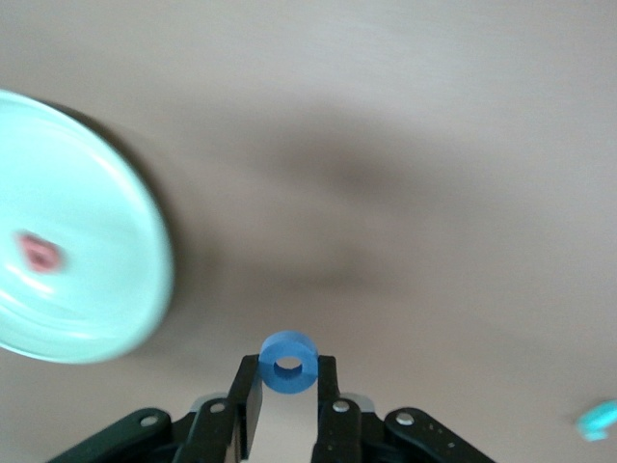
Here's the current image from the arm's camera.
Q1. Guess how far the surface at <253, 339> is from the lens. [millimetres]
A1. That's 295 millimetres.

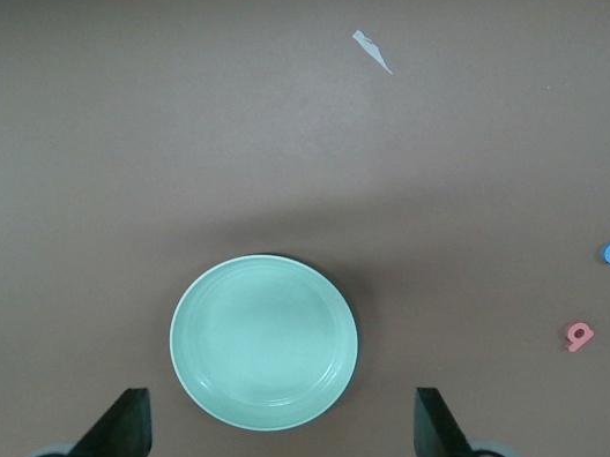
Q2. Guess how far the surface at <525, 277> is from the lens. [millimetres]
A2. That's 477 millimetres.

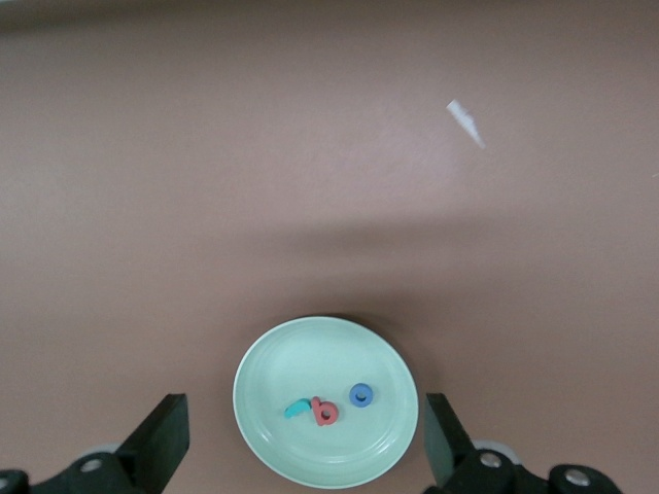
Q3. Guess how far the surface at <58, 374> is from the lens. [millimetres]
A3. That's 487 millimetres.

